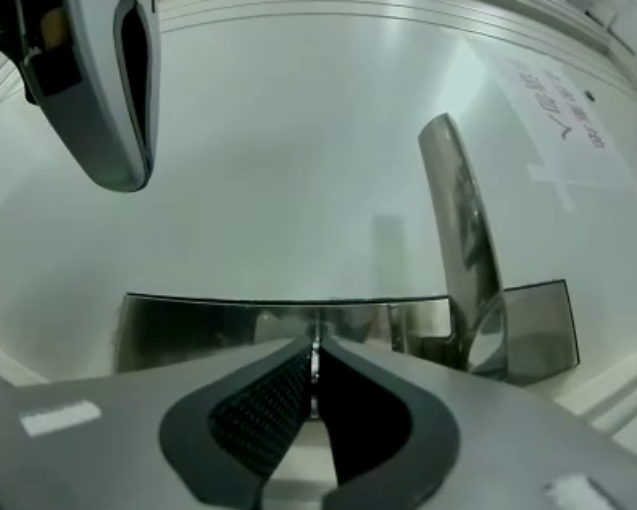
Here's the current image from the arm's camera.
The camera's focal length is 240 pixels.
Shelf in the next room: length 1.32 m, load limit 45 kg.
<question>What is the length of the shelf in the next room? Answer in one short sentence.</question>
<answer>The shelf in the next room is 1.32 m long.</answer>
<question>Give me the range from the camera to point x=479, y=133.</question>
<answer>About 193 mm.</answer>
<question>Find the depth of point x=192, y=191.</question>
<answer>Somewhere near 172 mm.</answer>
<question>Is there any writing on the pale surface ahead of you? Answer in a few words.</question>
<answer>Yes, at the upper right.</answer>
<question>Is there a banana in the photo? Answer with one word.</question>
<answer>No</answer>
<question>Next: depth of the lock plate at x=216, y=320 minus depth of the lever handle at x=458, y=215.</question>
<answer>by 40 mm</answer>
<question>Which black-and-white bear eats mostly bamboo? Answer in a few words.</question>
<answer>The giant panda</answer>
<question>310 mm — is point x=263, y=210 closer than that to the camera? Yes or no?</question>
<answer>yes</answer>
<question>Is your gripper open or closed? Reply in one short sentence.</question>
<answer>The gripper is closed, with its fingertips together.</answer>
